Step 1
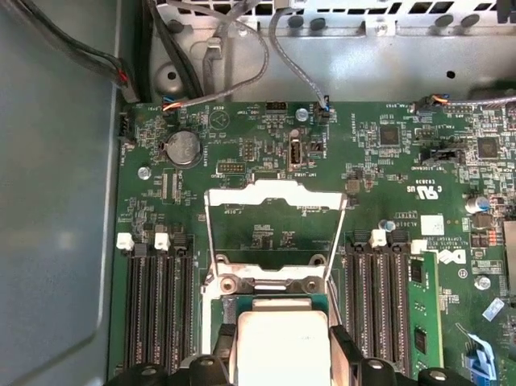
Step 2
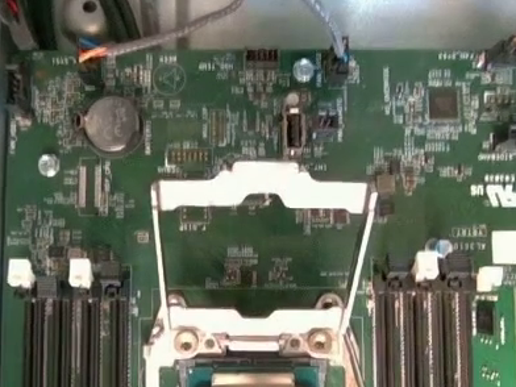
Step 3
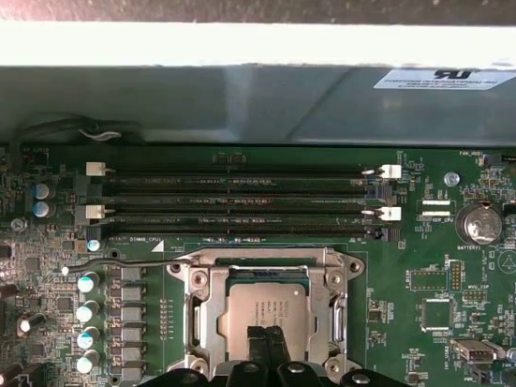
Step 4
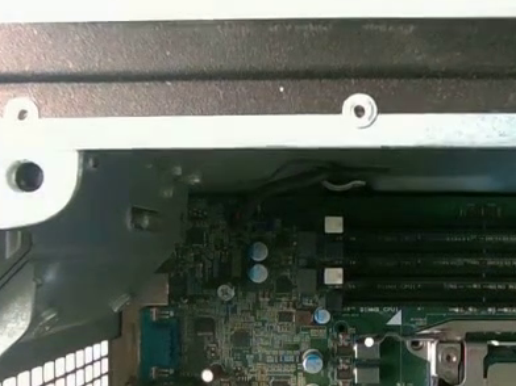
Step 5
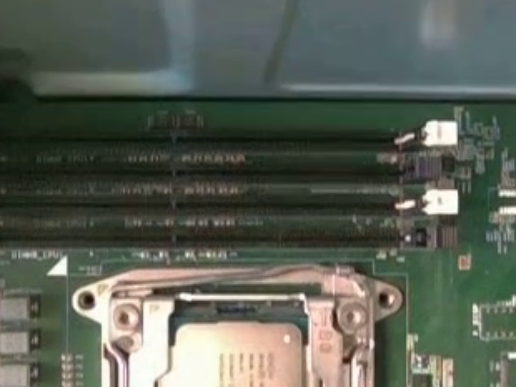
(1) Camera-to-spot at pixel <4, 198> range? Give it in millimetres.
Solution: 200
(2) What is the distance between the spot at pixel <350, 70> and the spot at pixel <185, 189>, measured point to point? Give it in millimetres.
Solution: 61
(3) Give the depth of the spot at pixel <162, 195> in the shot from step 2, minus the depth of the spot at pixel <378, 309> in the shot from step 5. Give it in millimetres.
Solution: -66
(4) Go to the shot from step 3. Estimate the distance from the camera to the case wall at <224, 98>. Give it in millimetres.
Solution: 119
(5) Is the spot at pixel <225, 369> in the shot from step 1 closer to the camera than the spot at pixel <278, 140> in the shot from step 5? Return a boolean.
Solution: True
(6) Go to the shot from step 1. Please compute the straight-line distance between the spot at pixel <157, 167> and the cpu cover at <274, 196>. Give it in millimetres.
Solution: 89
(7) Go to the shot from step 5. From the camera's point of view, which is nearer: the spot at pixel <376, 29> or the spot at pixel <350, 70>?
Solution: spot at pixel <376, 29>
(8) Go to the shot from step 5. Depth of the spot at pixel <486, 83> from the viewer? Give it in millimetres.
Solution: 208
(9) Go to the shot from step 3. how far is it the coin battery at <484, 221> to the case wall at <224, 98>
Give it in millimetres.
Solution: 157
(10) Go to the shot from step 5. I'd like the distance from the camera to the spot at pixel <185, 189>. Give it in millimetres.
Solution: 206
